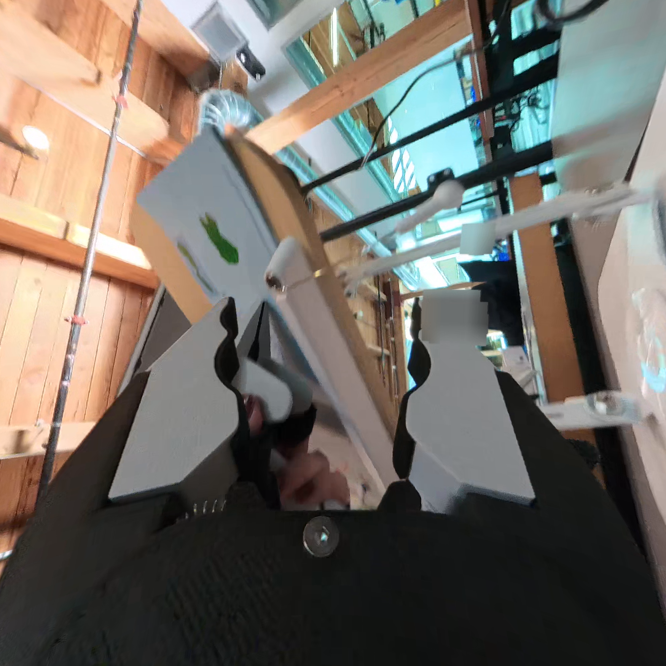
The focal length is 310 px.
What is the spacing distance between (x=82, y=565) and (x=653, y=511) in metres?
0.343

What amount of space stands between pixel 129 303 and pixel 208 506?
295.6cm

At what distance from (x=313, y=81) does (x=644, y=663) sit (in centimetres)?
455.0

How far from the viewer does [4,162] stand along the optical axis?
1900mm

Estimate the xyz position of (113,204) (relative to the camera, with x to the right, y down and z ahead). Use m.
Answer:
(-1.830, -1.069, 2.448)

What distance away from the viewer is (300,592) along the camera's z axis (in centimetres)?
4.5

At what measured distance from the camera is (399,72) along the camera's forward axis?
2105mm

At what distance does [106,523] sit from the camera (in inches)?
2.18

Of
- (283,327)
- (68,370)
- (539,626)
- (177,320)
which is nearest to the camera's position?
(539,626)

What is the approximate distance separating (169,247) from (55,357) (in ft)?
8.237

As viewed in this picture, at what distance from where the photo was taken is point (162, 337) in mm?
571

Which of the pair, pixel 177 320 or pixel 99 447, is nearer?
pixel 99 447

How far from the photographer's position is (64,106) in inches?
87.41

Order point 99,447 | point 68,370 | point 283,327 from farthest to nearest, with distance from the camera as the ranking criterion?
point 68,370, point 283,327, point 99,447

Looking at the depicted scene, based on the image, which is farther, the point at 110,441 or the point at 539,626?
the point at 110,441

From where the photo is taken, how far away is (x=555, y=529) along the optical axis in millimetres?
57

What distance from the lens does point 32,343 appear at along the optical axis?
194.2cm

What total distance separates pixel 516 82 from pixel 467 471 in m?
1.861

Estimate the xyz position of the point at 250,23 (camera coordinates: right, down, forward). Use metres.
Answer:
(-0.805, -3.002, 2.844)

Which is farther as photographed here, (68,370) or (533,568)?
(68,370)

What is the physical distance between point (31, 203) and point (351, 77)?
2.399 m

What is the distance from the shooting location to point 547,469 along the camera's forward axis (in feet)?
0.217

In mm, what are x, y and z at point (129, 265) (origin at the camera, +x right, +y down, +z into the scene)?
(-1513, -511, 2208)
